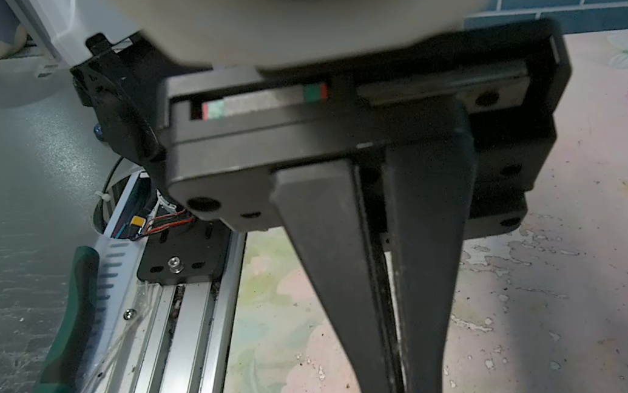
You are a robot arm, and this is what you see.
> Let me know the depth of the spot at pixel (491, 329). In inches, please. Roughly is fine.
11
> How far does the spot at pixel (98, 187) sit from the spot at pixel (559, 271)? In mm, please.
460
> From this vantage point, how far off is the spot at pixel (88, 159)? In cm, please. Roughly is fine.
52
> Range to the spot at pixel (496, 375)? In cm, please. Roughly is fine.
27
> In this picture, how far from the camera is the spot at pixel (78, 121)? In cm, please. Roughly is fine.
58
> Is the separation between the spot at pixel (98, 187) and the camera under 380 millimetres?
no
